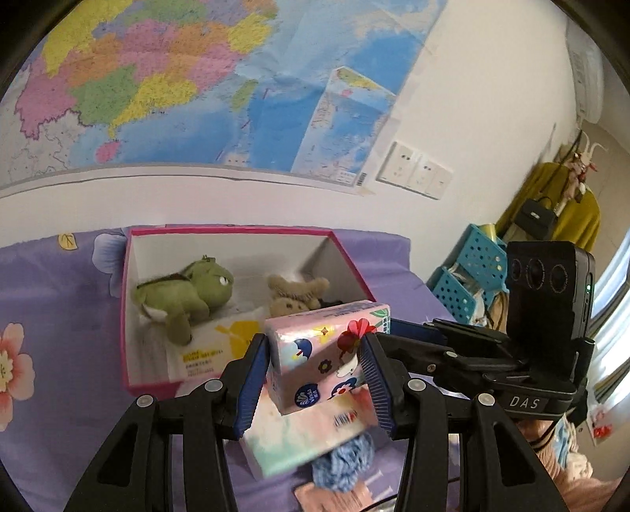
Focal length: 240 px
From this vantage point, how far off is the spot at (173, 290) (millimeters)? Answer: It's about 214 millimeters away.
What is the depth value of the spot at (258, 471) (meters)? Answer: The depth is 0.151 meters.
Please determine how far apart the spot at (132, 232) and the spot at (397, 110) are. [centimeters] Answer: I get 42.6 centimeters.
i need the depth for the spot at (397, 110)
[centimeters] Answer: That's 32.5 centimeters.
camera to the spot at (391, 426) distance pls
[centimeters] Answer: Maybe 6.5 centimeters.
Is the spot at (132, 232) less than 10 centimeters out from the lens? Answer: No.
